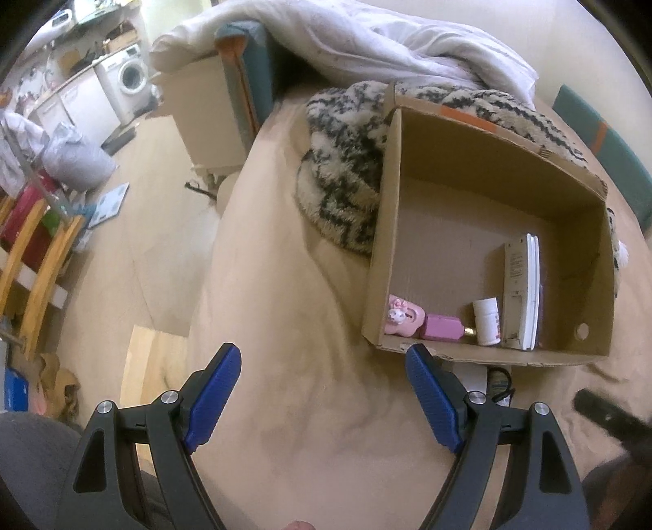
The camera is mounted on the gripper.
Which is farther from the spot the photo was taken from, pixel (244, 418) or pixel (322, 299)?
pixel (322, 299)
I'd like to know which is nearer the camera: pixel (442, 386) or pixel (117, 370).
pixel (442, 386)
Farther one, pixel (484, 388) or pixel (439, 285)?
pixel (439, 285)
